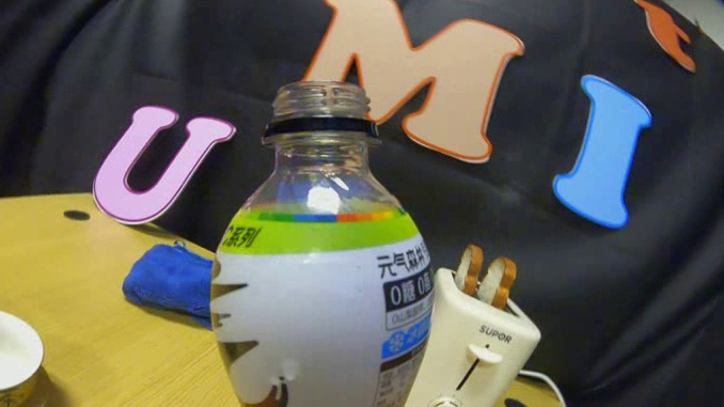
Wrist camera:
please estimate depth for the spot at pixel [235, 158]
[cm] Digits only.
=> 58.1
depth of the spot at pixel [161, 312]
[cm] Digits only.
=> 28.2
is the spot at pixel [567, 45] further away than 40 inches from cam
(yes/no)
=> no
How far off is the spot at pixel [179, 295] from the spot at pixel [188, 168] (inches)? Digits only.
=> 13.6
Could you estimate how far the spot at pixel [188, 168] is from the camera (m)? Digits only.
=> 0.552
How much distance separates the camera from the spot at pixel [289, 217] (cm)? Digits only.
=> 7.9
